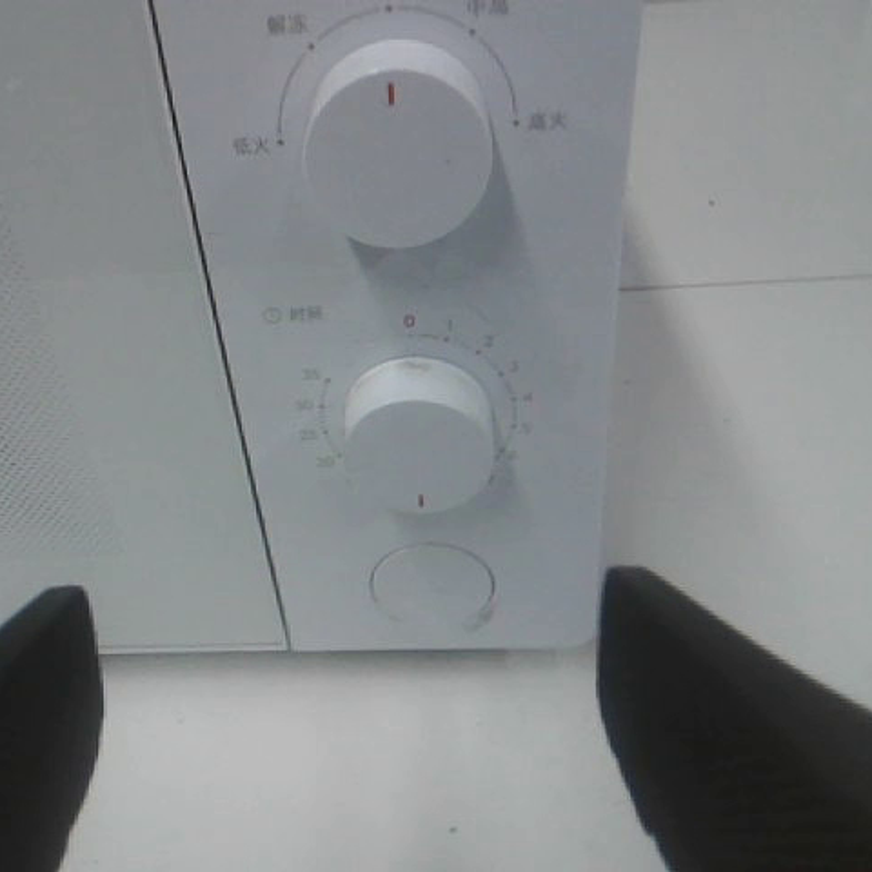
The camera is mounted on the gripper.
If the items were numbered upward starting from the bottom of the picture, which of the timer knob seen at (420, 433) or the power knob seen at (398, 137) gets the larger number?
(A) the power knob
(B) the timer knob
(A) the power knob

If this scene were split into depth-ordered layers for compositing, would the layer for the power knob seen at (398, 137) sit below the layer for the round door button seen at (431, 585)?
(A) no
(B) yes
(A) no

